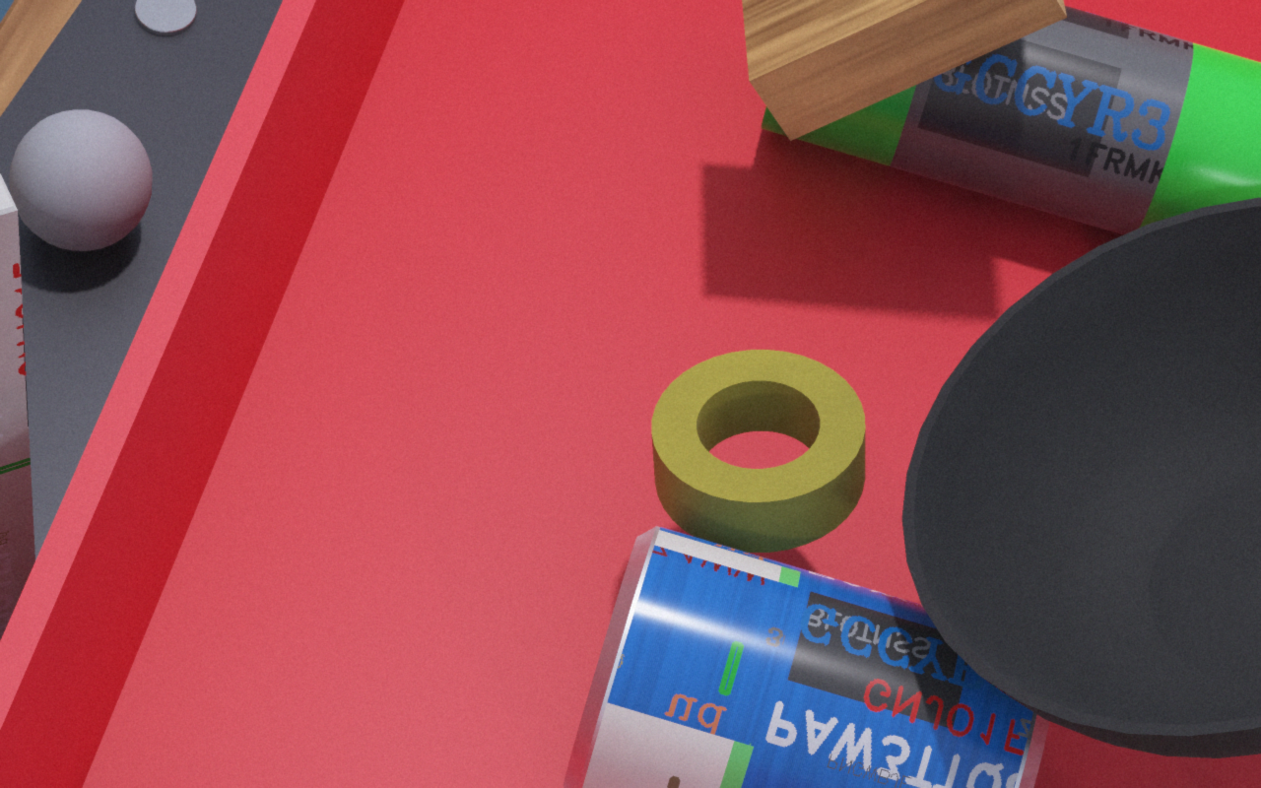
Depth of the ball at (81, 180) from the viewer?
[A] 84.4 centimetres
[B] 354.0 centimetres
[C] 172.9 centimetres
A
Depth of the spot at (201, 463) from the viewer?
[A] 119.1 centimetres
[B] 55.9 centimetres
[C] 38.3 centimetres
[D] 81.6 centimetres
D
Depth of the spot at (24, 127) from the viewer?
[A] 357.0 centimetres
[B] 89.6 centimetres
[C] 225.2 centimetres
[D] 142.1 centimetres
B
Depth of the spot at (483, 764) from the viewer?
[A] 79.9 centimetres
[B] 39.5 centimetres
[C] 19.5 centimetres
A
